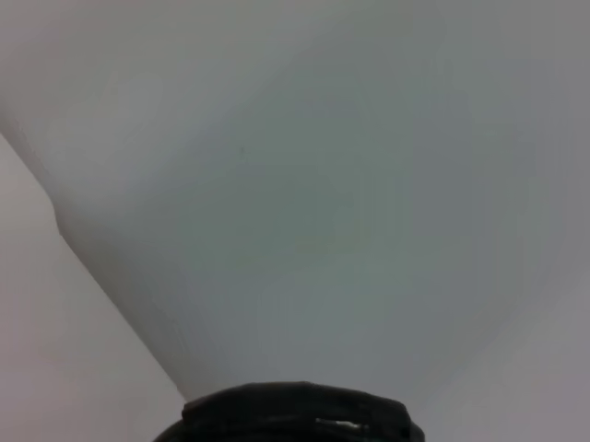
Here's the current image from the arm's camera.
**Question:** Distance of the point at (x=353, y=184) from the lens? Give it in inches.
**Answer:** 17.1

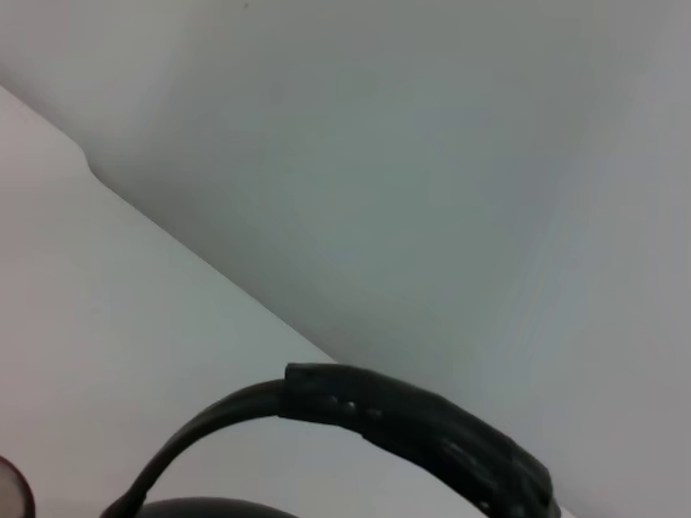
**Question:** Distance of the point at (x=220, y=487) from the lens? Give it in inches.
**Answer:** 12.7

